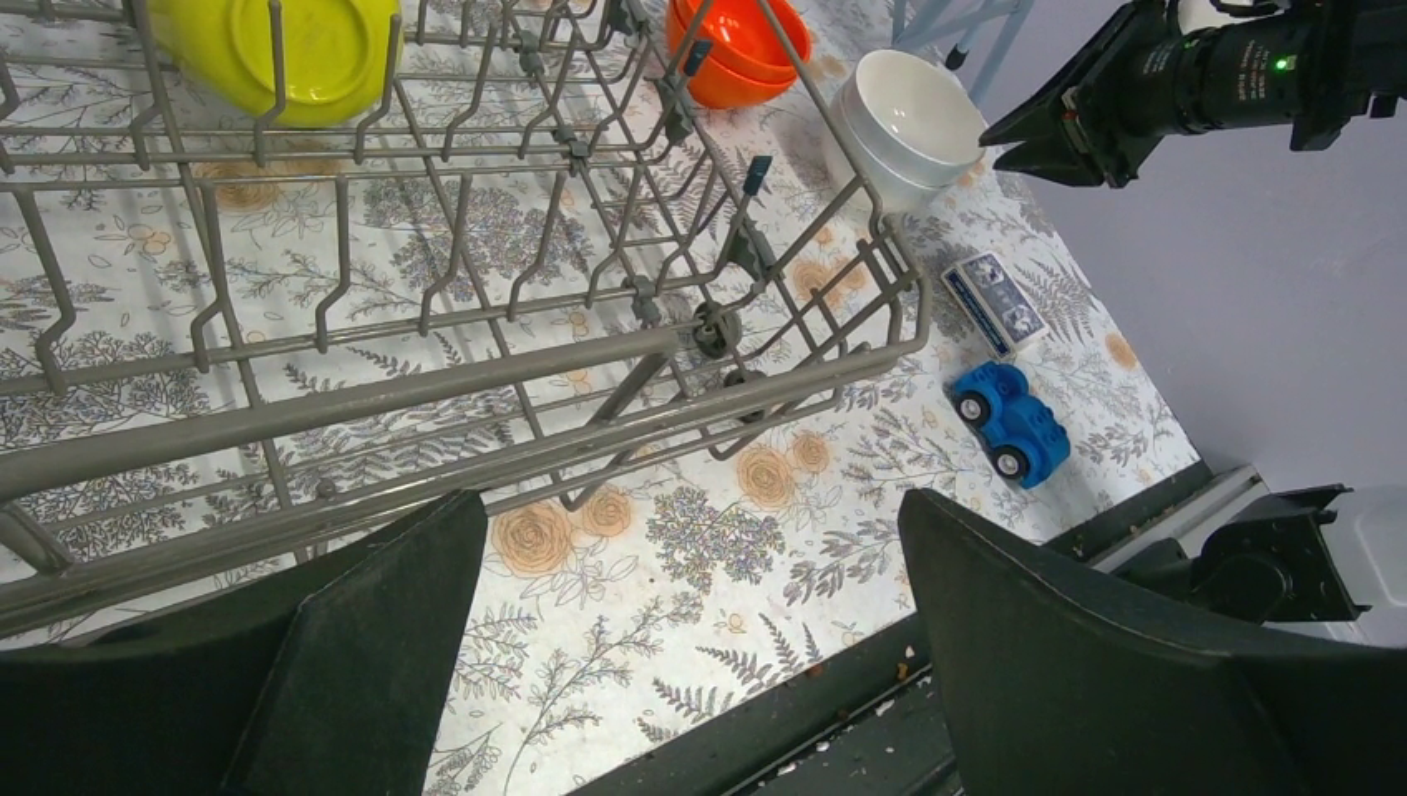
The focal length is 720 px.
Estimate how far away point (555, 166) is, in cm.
45.9
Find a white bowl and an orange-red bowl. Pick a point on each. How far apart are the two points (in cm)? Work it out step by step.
White bowl: pixel (916, 116), depth ≈ 56.5 cm
Orange-red bowl: pixel (720, 90), depth ≈ 53.0 cm
Gap in the image plane ≈ 15.7 cm
Depth gap = 56.5 - 53.0 = 3.5 cm
Distance = √(gap in the image plane² + depth gap²) = √(15.7² + 3.5²) = 16.1 cm
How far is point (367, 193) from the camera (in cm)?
39.4
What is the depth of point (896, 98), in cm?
56.2
